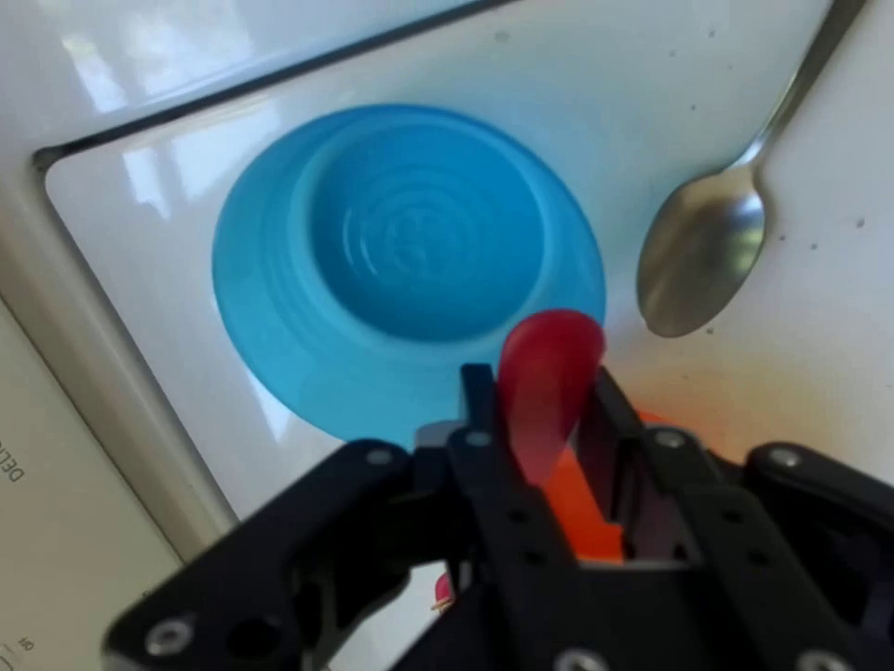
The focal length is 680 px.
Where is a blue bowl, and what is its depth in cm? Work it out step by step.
Pixel: (403, 236)
Endpoints: (244, 360), (540, 162)
Size in the image = sqrt((540 - 244)**2 + (360 - 162)**2) = 356 px
Real size ~ 11.7 cm
Distance = focal length * real size / size in the image = 680 * 11.7 / 356 = 22.3 cm
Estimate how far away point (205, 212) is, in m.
0.26
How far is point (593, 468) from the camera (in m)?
0.15
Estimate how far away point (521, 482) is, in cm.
10.6
